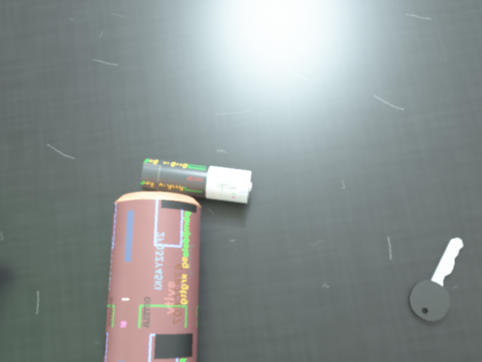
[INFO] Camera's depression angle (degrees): 76
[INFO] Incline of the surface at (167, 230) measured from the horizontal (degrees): 24
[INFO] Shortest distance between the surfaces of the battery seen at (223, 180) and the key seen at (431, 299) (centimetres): 12
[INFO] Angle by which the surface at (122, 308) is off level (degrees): 29
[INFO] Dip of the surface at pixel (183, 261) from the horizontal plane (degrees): 47
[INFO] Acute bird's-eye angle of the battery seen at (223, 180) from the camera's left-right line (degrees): 8
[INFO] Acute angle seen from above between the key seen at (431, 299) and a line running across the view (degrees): 51
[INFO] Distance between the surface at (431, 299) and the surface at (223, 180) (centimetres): 15
